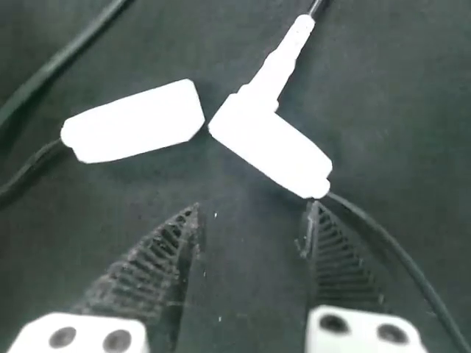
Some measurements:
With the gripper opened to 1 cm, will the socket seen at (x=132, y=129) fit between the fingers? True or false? False
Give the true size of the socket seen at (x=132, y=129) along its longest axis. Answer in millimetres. 55 mm
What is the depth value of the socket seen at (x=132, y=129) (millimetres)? 125 mm
